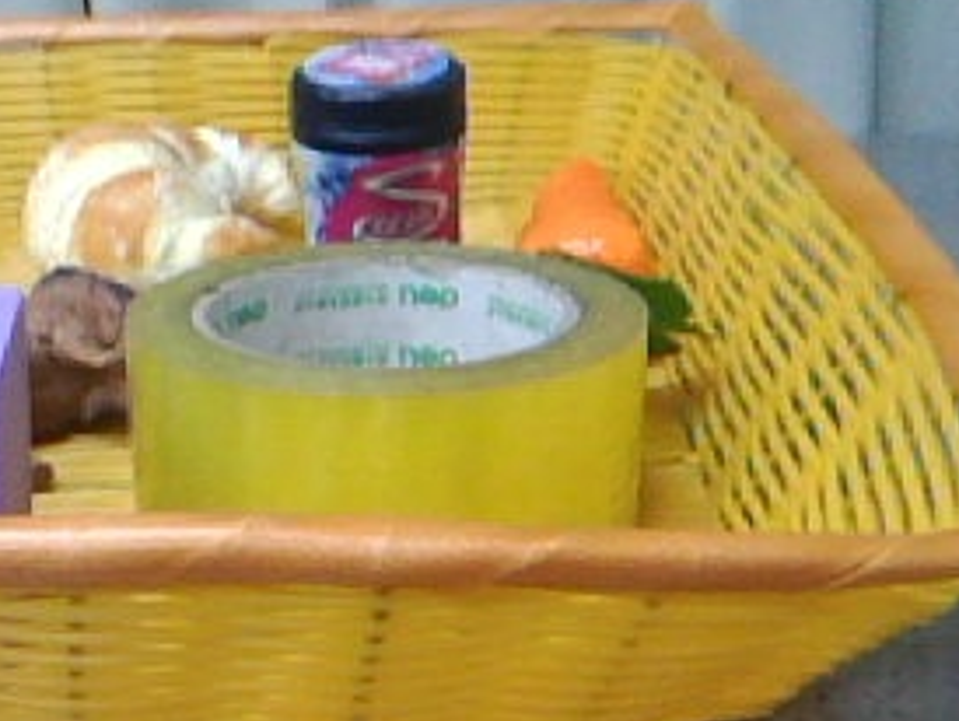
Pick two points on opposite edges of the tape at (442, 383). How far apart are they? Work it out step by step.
Physical size: about 10.2 cm
Opposite edges: (132, 371), (643, 390)
Size in the image = sqrt((643 - 132)^2 + (390 - 371)^2) = 511 px
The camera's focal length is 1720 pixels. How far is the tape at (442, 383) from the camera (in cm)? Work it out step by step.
Distance from the camera = focal length * physical size / size in the image = 1720 * 10.2 / 511 = 34.3 cm
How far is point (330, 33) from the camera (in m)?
0.58
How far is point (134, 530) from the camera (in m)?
0.25
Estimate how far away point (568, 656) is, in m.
0.27
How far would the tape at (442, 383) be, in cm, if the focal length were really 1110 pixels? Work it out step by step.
Distance from the camera = focal length * physical size / size in the image = 1110 * 10.2 / 511 = 22.2 cm
